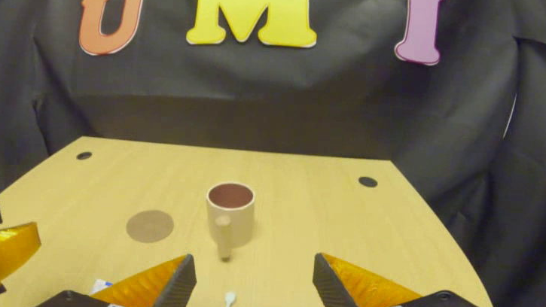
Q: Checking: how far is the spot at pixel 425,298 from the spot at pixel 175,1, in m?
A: About 0.762 meters
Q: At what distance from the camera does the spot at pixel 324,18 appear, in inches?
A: About 20.6 inches
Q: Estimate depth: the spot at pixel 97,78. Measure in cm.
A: About 60.6 centimeters
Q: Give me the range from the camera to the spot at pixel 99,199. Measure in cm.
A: About 44.4 centimeters
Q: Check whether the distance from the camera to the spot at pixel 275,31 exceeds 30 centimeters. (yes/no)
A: Yes
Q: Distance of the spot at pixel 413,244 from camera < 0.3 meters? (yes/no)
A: No
